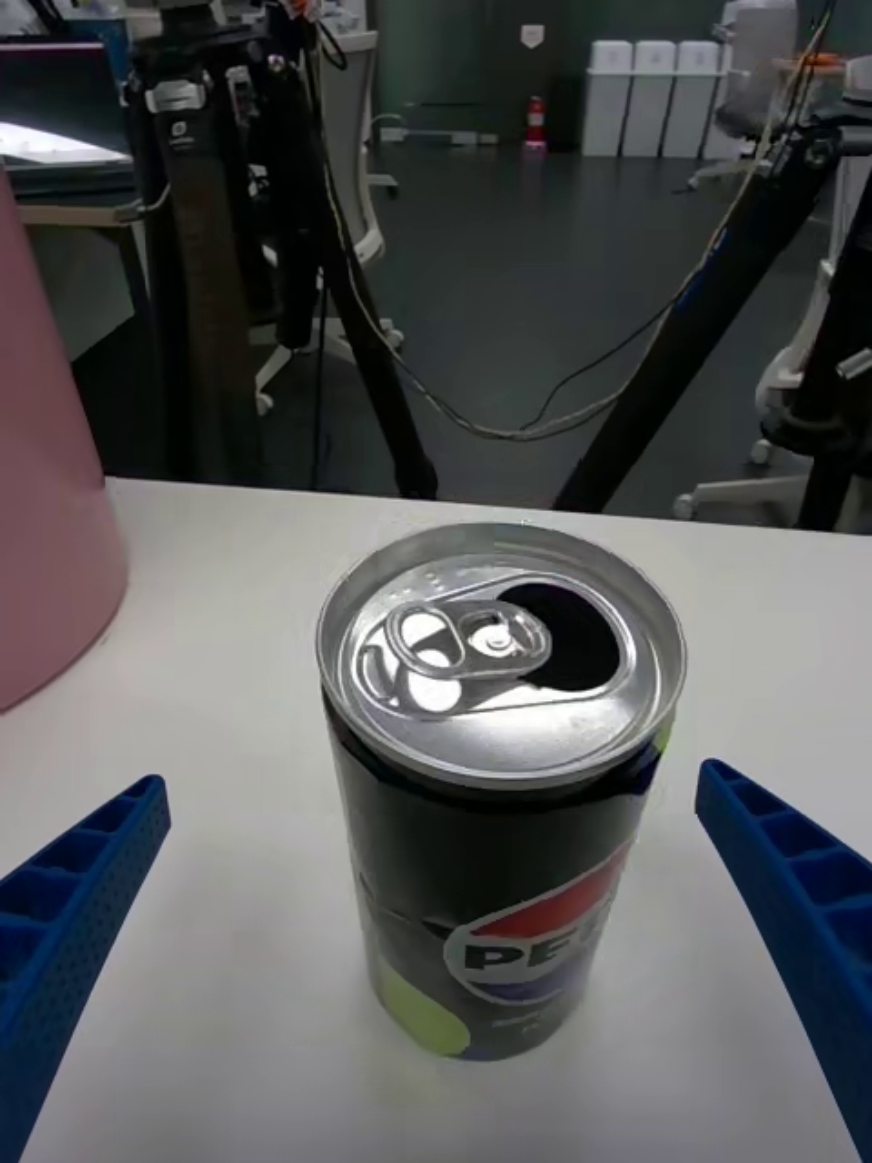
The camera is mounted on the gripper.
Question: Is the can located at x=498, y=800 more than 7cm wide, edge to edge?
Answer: no

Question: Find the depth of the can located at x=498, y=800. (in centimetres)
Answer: about 9cm

